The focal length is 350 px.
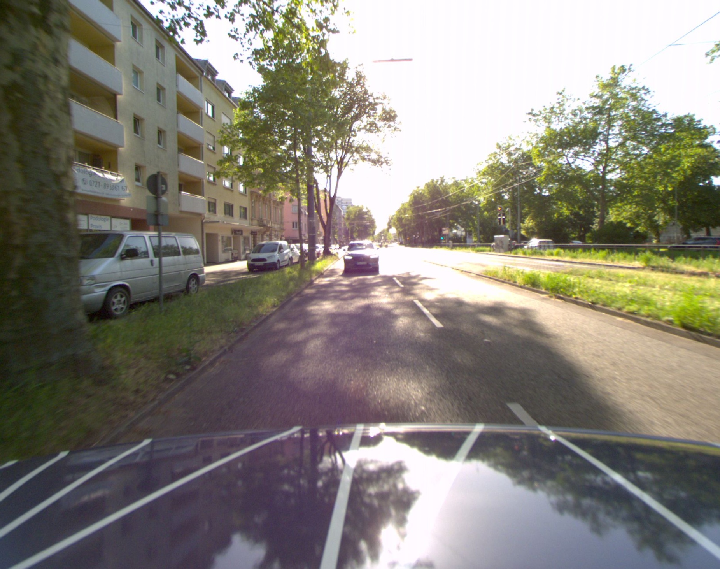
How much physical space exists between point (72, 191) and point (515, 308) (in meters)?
18.1

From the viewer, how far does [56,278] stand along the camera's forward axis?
3.16 metres

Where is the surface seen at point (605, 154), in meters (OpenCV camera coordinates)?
(22.33, -11.92, 31.31)

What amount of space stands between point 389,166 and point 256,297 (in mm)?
26584

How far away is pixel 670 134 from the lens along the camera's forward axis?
3084 centimetres

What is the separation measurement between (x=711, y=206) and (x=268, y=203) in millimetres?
58233

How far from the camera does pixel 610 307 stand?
23.2 ft

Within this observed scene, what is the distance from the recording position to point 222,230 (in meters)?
31.7

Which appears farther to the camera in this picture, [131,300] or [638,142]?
[638,142]

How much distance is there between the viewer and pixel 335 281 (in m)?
16.0

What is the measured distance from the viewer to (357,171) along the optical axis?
36.3 m

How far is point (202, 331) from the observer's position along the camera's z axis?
5.96m

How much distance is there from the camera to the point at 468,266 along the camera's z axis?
19.6 meters

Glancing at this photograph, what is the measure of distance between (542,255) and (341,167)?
18.5 meters

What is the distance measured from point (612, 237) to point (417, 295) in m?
31.3

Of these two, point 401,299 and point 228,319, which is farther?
point 401,299

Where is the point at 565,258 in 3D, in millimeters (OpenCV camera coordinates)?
(12491, -1628, 21571)

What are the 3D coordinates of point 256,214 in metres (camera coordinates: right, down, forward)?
(-12.39, -8.35, 41.17)

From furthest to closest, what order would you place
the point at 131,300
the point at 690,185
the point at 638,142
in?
the point at 690,185 > the point at 638,142 > the point at 131,300

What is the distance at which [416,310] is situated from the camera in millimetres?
8605

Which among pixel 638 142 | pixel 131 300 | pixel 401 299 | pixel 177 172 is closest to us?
pixel 131 300

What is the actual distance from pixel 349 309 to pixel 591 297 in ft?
18.2

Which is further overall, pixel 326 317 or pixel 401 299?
pixel 401 299
